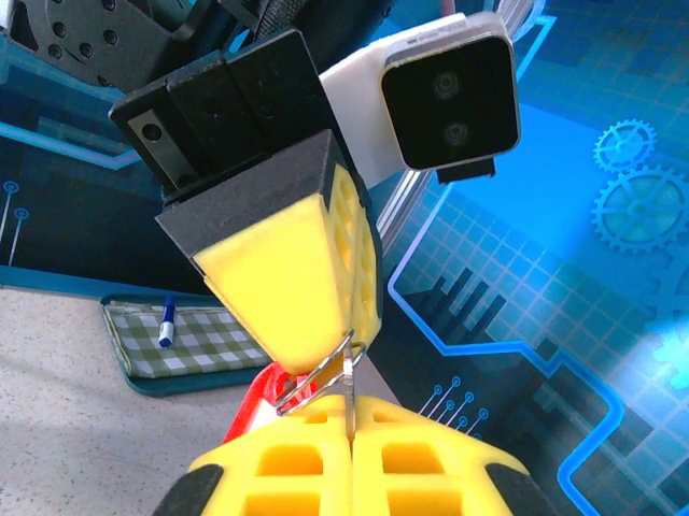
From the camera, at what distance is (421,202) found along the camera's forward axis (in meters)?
0.907

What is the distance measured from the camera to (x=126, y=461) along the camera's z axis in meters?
0.469

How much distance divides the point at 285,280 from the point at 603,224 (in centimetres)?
65.7

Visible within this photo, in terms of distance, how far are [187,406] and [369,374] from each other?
399mm

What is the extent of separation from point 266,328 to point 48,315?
64.7 cm

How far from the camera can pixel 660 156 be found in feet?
1.895

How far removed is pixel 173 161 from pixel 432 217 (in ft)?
2.540

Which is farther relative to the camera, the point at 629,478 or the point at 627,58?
the point at 627,58

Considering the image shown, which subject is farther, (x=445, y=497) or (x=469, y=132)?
(x=469, y=132)

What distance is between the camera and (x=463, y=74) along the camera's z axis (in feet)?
0.437

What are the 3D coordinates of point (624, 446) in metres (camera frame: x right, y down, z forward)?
(0.361, 0.239, 0.540)

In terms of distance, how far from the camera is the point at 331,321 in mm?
94

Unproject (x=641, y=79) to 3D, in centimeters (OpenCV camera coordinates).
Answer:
(43.6, -27.2, 61.7)

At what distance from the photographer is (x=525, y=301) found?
2.248 feet

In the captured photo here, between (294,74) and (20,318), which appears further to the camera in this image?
(20,318)

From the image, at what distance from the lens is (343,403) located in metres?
0.085

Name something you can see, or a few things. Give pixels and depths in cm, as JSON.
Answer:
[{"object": "green checked cloth", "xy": [199, 339], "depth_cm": 69.8}]

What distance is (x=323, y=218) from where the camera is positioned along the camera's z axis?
0.097 meters
